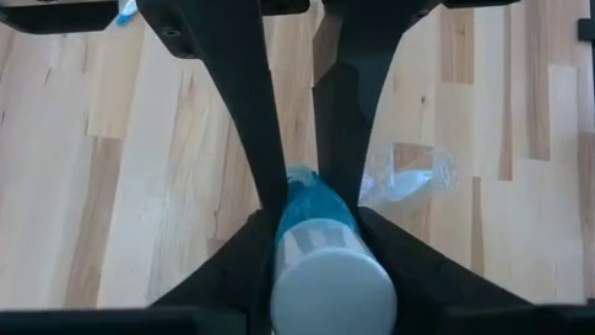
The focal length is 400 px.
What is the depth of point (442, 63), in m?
0.428
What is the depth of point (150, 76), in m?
0.399
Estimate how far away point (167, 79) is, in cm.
40.0
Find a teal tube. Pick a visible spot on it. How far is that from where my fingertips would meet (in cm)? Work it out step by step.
Where the fingertips would meet: pixel (316, 220), depth ≈ 11.0 cm
Teal tube: pixel (322, 252), depth ≈ 6.8 cm
Forward = object depth - fingertip depth = 6.8 - 11.0 = -4.2 cm
Right of the fingertips ≈ -0.3 cm
Down from the fingertips ≈ -0.2 cm
Total distance = sqrt(forward^2 + right^2 + down^2) = sqrt((-4.2)^2 + (-0.3)^2 + (-0.2)^2) = 4.2 cm
